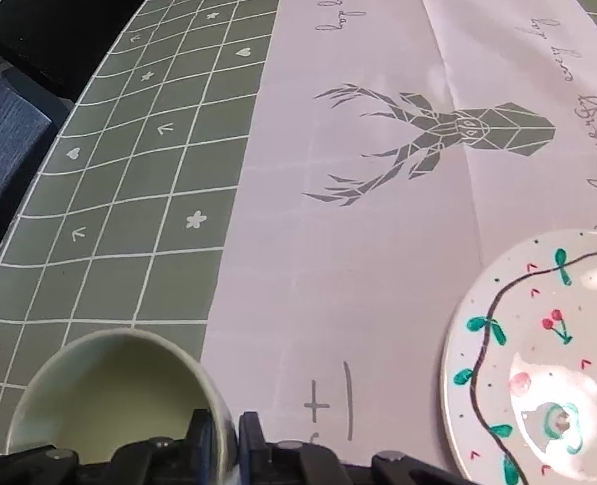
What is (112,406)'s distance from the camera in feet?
0.509

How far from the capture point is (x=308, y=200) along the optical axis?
0.270m

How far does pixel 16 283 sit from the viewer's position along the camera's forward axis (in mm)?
304

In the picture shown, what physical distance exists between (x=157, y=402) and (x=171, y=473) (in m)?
0.077

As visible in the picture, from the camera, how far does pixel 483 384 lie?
0.180 m

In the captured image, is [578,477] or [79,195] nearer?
[578,477]

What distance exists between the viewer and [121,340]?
0.147 m

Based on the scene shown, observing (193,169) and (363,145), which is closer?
(363,145)

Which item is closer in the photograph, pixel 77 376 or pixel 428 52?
pixel 77 376

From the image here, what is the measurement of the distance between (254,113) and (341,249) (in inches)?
5.59

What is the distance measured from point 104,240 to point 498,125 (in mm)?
269

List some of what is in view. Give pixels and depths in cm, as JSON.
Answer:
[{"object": "fruit-painted plate", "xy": [587, 371], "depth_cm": 17.0}]

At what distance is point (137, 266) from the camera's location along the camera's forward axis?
277mm

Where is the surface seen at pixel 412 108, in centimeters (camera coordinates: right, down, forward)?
(7.7, -8.9, 29.4)

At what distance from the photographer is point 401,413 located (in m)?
0.189

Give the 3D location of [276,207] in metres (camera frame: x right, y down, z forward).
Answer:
(-0.013, -0.021, 0.274)

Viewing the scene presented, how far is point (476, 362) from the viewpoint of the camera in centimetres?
18.5

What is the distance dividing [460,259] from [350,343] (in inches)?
2.75
